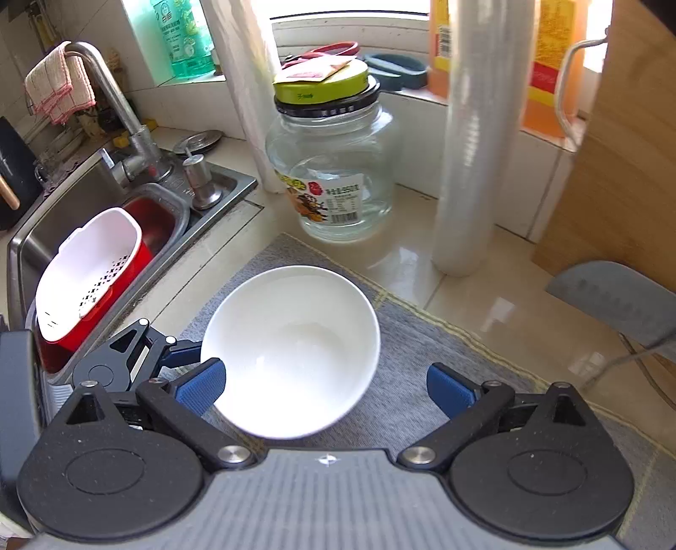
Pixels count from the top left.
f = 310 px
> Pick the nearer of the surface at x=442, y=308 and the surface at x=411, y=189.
surface at x=442, y=308
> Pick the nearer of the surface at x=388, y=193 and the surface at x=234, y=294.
surface at x=234, y=294
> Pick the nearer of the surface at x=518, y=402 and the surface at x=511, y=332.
surface at x=518, y=402
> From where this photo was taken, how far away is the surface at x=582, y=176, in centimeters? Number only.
13.2
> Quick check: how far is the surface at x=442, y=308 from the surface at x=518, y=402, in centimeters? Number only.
16.2
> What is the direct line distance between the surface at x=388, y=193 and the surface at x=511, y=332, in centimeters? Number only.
15.6
